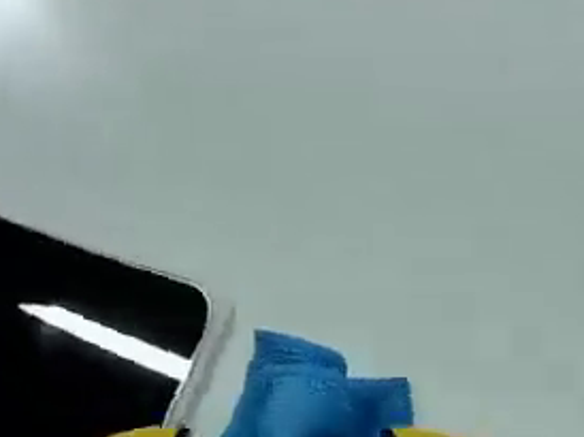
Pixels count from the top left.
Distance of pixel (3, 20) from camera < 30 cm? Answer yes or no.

No

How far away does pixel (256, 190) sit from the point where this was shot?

About 23.0 cm from the camera.

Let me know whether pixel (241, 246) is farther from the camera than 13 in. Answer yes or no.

No

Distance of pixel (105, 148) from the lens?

Its depth is about 27.4 cm.

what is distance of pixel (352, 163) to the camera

About 23.3 cm from the camera.

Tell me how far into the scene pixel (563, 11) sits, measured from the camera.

Around 30.9 cm.

